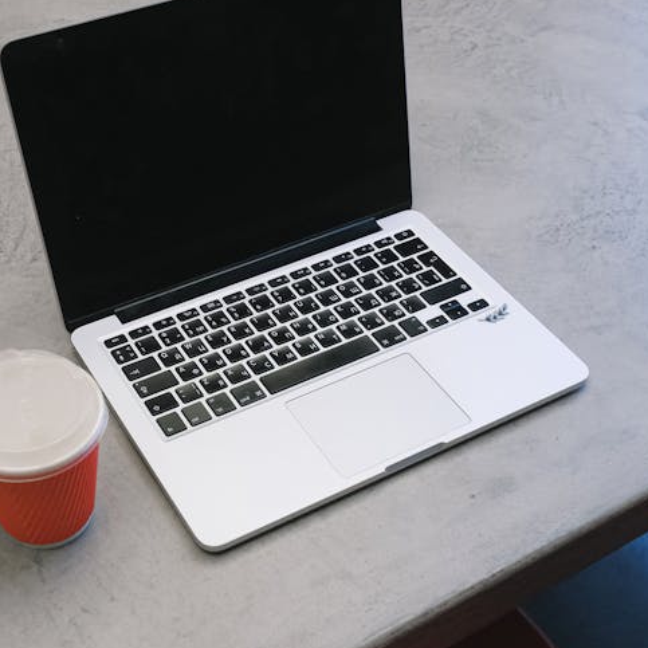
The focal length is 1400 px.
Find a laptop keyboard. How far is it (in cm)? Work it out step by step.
Position in the image: (290, 329)
Opposite edges: (133, 384), (456, 271)
Span in pixels = sqrt((456 - 133)**2 + (384 - 271)**2) = 342 px
Actual span ~ 25.1 cm
Depth = focal length * actual span / span in pixels = 1400 * 25.1 / 342 = 102.7 cm
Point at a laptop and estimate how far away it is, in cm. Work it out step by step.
Position in the image: (263, 244)
Opposite edges: (136, 10), (389, 489)
Span in pixels = sqrt((389 - 136)**2 + (489 - 10)**2) = 542 px
Actual span ~ 39.7 cm
Depth = focal length * actual span / span in pixels = 1400 * 39.7 / 542 = 102.5 cm
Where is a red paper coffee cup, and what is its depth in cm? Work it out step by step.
Position in the image: (32, 443)
Opposite edges: (11, 350), (55, 545)
Span in pixels = sqrt((55 - 11)**2 + (545 - 350)**2) = 200 px
Actual span ~ 12.3 cm
Depth = focal length * actual span / span in pixels = 1400 * 12.3 / 200 = 86.1 cm
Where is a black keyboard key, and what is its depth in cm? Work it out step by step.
Position in the image: (318, 364)
Opposite edges: (264, 387), (373, 341)
Span in pixels = sqrt((373 - 264)**2 + (387 - 341)**2) = 118 px
Actual span ~ 8.5 cm
Depth = focal length * actual span / span in pixels = 1400 * 8.5 / 118 = 100.8 cm
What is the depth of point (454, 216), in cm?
115.7
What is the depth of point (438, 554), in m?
0.915
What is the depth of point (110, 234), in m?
1.012
